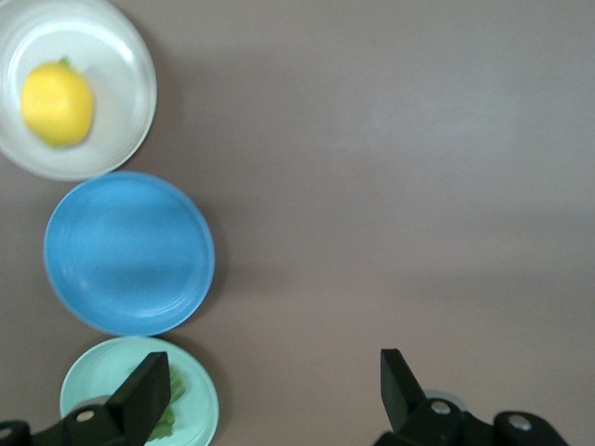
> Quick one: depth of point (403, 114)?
Roughly 41.6 cm
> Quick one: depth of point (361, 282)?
Roughly 45.0 cm
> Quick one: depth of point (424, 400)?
Roughly 11.1 cm
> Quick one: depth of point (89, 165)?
Roughly 41.4 cm
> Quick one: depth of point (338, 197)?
Roughly 43.2 cm
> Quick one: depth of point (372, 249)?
Roughly 44.3 cm
